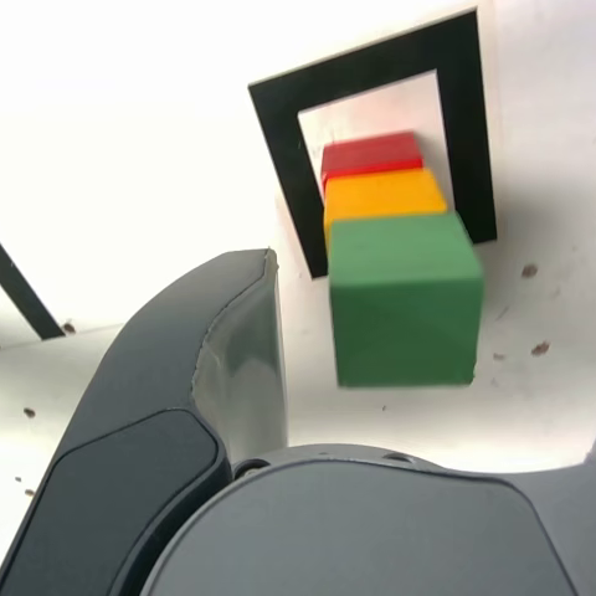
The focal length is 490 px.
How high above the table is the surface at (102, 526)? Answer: 20cm
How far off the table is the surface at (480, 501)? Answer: 19cm
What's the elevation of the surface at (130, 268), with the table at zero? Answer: 0cm
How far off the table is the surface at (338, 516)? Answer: 20cm
